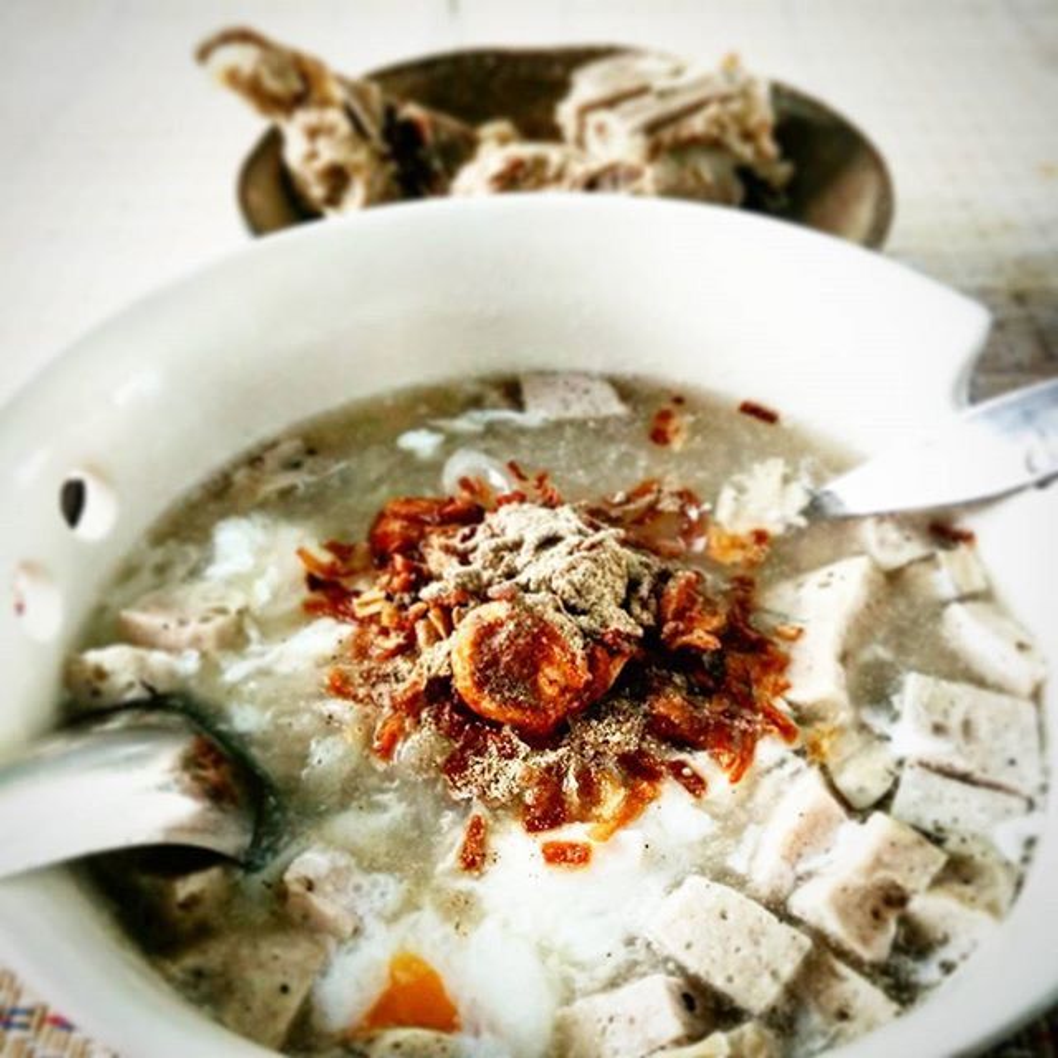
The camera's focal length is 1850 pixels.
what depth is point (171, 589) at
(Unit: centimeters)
about 29.6 centimeters
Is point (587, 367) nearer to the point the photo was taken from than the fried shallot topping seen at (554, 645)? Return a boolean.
false
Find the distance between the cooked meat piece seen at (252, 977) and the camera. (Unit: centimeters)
about 24.6 centimeters
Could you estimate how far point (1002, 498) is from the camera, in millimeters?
about 284 millimeters
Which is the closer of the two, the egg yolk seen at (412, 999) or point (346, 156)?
the egg yolk seen at (412, 999)
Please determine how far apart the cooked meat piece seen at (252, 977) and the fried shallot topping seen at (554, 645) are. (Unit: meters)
about 0.062 meters
